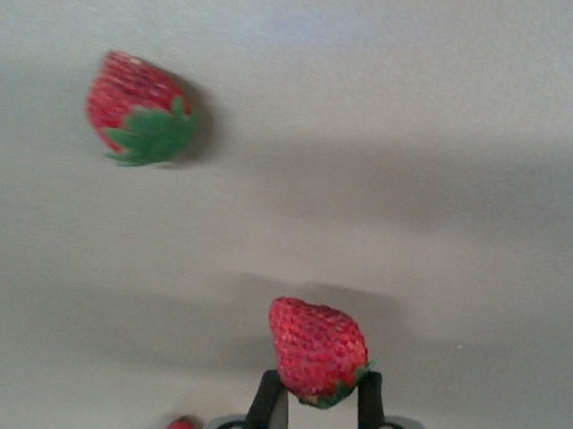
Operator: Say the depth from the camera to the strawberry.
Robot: 156 mm
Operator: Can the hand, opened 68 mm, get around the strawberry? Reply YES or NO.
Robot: YES
